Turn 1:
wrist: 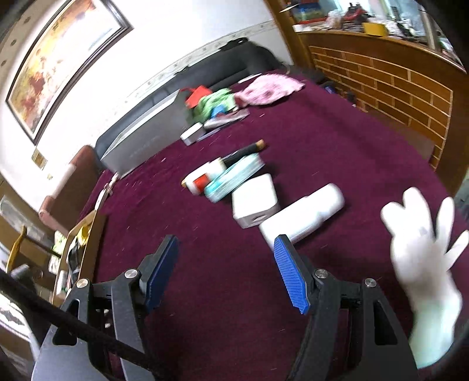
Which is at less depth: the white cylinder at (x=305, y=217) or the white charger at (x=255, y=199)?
the white cylinder
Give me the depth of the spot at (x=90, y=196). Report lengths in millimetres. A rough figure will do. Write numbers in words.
six hundred three millimetres
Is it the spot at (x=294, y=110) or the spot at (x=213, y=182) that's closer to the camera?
the spot at (x=213, y=182)
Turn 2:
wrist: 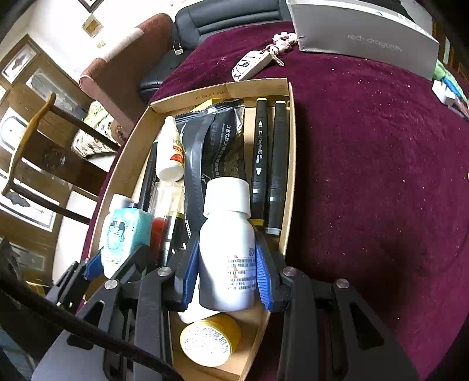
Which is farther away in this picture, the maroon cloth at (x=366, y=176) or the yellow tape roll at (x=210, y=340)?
the maroon cloth
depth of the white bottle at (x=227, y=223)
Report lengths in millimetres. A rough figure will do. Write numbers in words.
one hundred one millimetres
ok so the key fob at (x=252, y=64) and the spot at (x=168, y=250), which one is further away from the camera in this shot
the key fob at (x=252, y=64)
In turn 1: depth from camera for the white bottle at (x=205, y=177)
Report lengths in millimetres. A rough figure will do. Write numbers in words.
two hundred fifty-three millimetres
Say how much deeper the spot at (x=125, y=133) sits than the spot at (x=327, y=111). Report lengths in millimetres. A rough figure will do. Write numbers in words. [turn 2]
one thousand twenty-six millimetres
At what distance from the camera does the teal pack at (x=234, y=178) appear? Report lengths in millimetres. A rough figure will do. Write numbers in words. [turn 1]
two hundred six millimetres
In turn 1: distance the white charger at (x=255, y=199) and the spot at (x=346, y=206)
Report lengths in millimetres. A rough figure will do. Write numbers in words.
one hundred millimetres
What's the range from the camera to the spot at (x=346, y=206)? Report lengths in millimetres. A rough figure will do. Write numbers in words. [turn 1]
one hundred fifty-seven millimetres
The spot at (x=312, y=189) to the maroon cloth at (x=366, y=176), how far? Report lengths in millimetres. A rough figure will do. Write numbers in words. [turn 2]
fifty-seven millimetres
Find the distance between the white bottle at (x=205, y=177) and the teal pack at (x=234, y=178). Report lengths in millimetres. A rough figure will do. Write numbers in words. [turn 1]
sixty-one millimetres
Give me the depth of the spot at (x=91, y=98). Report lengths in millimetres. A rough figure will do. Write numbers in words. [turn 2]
one thousand nine hundred sixty-six millimetres
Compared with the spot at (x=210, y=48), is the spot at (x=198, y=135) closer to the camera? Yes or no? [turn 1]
yes
